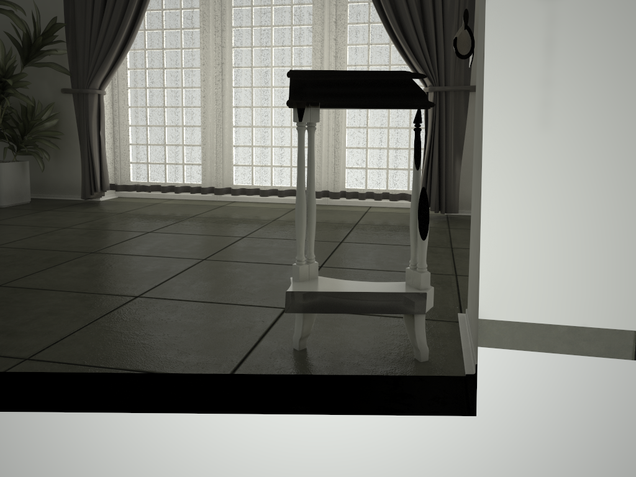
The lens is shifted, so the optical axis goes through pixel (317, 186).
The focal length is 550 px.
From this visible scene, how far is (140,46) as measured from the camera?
457 centimetres

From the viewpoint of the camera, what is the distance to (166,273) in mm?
2425

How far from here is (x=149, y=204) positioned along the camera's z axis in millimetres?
4637

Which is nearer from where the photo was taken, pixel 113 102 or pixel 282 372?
pixel 282 372

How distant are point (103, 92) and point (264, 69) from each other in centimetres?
136

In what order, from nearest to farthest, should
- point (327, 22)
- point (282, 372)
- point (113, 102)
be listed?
point (282, 372), point (327, 22), point (113, 102)

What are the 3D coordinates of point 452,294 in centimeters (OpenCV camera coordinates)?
(53, 42, 216)

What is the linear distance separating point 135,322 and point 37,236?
176 cm

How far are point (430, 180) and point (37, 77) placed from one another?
11.6ft

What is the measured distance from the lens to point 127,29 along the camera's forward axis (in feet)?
14.2

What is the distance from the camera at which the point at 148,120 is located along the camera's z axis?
4613 mm

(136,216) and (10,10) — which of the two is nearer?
(136,216)

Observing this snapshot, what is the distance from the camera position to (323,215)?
13.4ft

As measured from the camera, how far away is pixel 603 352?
1805 mm

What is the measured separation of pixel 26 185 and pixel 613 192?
443 cm

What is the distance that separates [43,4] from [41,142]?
48.2 inches

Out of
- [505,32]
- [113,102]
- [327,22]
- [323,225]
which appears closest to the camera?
[505,32]

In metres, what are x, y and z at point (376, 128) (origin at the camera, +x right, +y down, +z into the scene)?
(0.45, -0.45, 4.26)

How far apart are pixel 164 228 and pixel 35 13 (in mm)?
2652

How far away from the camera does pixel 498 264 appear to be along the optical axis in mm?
1847

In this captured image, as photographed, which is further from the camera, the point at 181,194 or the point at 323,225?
the point at 181,194

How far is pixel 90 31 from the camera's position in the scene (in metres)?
4.41

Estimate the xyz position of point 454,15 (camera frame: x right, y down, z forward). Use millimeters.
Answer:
(952, -1193, 3828)
